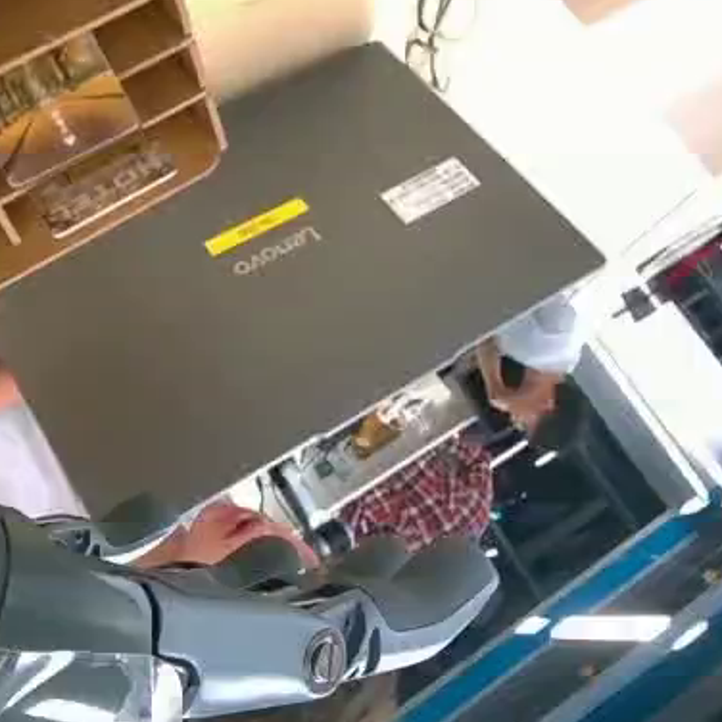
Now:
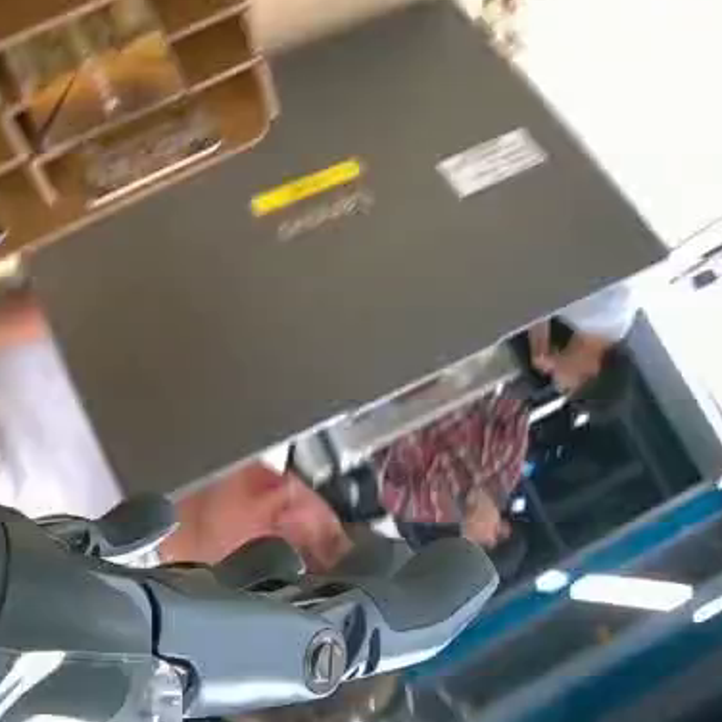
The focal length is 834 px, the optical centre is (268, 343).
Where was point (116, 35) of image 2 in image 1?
[69, 77]
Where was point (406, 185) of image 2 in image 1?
[350, 217]
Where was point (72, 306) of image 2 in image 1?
[37, 353]
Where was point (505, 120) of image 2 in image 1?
[439, 150]
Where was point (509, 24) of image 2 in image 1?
[434, 65]
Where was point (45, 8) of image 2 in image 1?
[0, 54]
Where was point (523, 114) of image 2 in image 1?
[454, 142]
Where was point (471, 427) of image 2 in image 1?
[435, 476]
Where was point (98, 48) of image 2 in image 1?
[53, 90]
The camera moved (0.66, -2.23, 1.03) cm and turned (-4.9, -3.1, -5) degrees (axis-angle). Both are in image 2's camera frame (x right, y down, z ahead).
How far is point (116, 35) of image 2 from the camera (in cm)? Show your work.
Match in image 1: (69, 77)
Lens distortion: small
With the camera's turn undone = (69, 77) rotated by (4.9, 3.1, 5) degrees = (138, -15)
Disparity in y = -15 − 35 = -50 px
Pixels from centre = -15 − 343 = -358 px
Depth = (focal length × move down − pixels from centre × move ahead) / disparity = (834 × (-2.23) − (-358) × 1.03) / (-50) = (-1859.82 − (-368.74)) / (-50) = -1491.08 / (-50) = 29.8 cm
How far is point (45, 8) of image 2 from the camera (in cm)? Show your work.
Match in image 1: (0, 54)
Lens distortion: small
With the camera's turn undone = (0, 54) rotated by (4.9, 3.1, 5) degrees = (70, -44)
Disparity in y = -44 − 8 = -52 px
Pixels from centre = -44 − 343 = -387 px
Depth = (focal length × move down − pixels from centre × move ahead) / disparity = (834 × (-2.23) − (-387) × 1.03) / (-52) = (-1859.82 − (-398.61)) / (-52) = -1461.21 / (-52) = 28.1 cm
